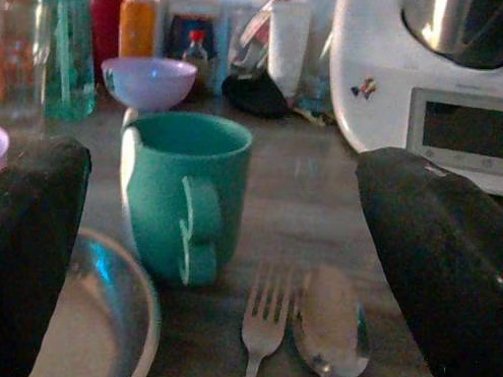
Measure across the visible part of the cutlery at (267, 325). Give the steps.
Actual size ≈ 2.2 cm
Endpoints: (243, 321), (283, 329)
Size in the image = √((283 − 243)² + (329 − 321)²) = 41 px
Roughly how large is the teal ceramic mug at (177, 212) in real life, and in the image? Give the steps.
Actual size ≈ 10.8 cm
Endpoints: (169, 281), (190, 113)
Size in the image = √((190 − 169)² + (281 − 113)²) = 169 px
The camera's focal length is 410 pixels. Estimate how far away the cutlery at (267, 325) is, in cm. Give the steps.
Depth = focal length × actual size ÷ size in the image = 410 × 2.2 ÷ 41 = 22.0 cm
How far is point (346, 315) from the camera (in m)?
0.231
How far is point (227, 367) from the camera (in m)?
0.195
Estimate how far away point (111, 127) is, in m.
0.518
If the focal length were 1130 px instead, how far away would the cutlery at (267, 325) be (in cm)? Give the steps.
Depth = focal length × actual size ÷ size in the image = 1130 × 2.2 ÷ 41 = 60.6 cm
